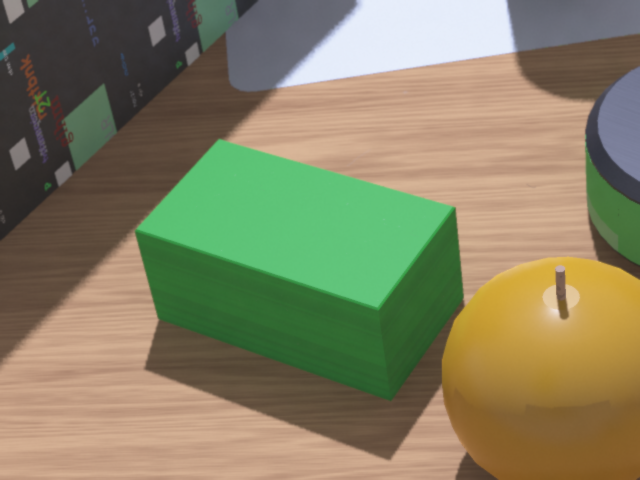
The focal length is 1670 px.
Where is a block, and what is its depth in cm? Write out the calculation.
Location: (304, 266)
Opposite edges: (154, 209), (451, 314)
Span in the image = sqrt((451 - 154)**2 + (314 - 209)**2) = 315 px
True span ~ 9.8 cm
Depth = focal length * true span / span in the image = 1670 * 9.8 / 315 = 52.0 cm
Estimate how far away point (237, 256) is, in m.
0.495
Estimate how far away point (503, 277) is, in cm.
45.1
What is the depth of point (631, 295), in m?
0.438
